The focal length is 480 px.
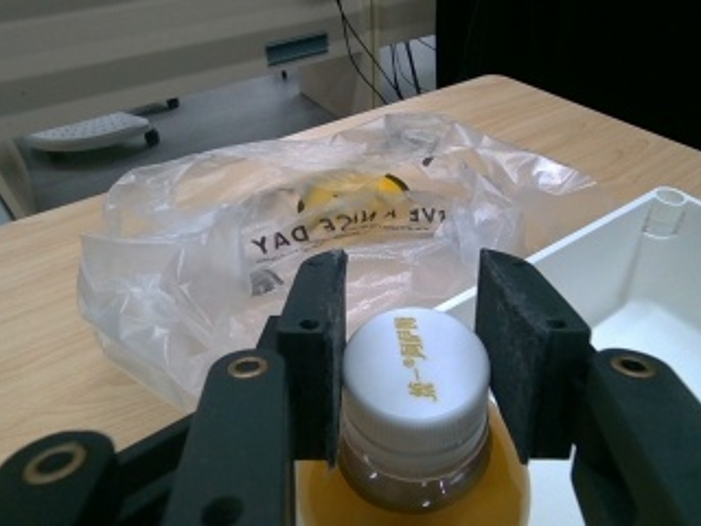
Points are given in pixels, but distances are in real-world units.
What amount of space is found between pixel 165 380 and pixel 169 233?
13.1 centimetres

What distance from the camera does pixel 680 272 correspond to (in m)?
0.291

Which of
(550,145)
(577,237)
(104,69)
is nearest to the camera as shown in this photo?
(577,237)

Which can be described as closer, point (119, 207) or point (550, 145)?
point (119, 207)

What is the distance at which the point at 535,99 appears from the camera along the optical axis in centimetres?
58.4

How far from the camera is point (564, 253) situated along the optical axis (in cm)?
25.4

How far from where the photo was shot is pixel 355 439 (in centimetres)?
8.6

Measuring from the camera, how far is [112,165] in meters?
1.727

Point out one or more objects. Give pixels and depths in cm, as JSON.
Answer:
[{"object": "white cap", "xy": [410, 371], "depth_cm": 8.6}]

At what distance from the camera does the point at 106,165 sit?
68.08 inches

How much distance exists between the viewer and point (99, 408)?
28.5 centimetres

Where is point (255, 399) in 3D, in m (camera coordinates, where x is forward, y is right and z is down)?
(0.063, -0.012, 0.018)

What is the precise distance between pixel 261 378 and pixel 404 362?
3.0 centimetres

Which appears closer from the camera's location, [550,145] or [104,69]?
[550,145]

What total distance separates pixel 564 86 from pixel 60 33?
54.21 inches

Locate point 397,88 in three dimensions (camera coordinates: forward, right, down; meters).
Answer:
(1.831, 0.184, -0.673)

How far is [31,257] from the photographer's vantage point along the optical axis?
39.7 cm

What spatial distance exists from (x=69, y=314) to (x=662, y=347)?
1.320 feet
